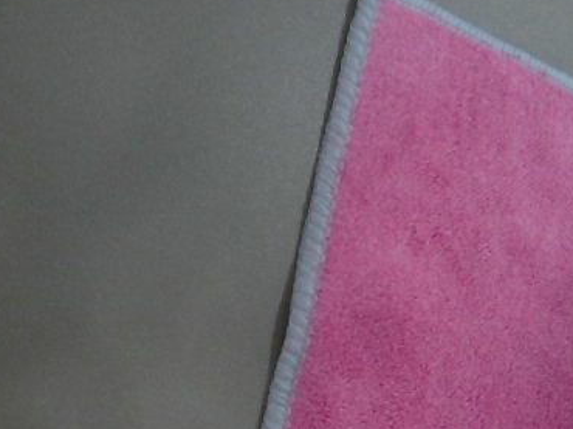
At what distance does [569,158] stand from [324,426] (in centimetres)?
13.7

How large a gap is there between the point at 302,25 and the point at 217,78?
0.033 meters

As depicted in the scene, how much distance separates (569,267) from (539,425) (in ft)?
0.190

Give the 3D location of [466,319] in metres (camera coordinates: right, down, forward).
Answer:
(0.059, 0.034, 0.231)

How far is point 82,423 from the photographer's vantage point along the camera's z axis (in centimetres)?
17.4

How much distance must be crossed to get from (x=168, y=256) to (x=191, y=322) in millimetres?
19

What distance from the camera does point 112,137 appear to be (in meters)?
0.184

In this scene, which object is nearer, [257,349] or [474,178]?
[257,349]

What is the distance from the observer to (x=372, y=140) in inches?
8.66

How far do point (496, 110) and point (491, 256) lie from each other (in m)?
0.050

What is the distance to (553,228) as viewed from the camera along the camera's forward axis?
0.256 metres

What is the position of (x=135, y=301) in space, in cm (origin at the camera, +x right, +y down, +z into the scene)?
(-3.8, 2.2, 18.3)

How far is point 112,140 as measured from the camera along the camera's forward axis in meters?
0.184

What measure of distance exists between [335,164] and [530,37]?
3.86 inches

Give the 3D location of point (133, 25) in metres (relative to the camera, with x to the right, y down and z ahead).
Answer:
(-0.039, -0.048, 0.189)

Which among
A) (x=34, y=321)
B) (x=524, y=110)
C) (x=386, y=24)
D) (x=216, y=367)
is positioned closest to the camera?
(x=34, y=321)

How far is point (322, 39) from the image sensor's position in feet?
0.712

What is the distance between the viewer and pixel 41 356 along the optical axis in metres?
0.171

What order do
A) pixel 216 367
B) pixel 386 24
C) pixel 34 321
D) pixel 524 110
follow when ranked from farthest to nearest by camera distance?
pixel 524 110
pixel 386 24
pixel 216 367
pixel 34 321

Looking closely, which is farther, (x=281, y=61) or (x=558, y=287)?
(x=558, y=287)

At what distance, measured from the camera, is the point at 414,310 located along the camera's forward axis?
8.68 inches

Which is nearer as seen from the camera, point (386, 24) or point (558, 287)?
point (386, 24)

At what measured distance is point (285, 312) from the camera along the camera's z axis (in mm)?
204
